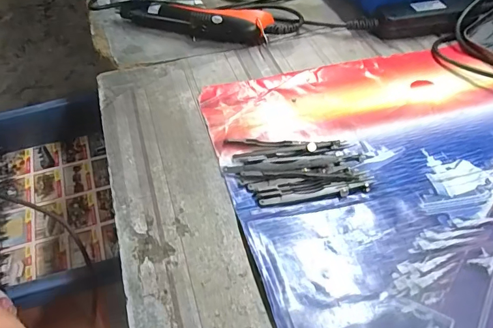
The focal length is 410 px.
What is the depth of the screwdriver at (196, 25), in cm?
54.9
